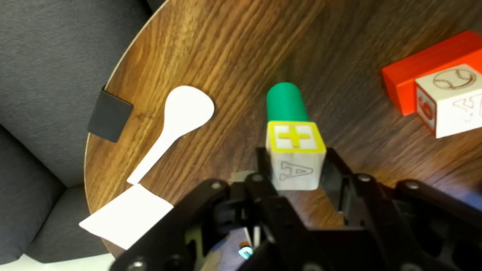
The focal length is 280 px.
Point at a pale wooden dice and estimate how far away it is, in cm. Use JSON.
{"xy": [295, 145], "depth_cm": 15.2}
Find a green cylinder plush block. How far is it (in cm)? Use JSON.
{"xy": [287, 110], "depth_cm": 18.9}
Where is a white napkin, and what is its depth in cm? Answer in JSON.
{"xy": [122, 220], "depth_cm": 33.8}
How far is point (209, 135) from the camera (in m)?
0.254
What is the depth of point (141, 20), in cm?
94.8
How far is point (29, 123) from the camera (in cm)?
102.8
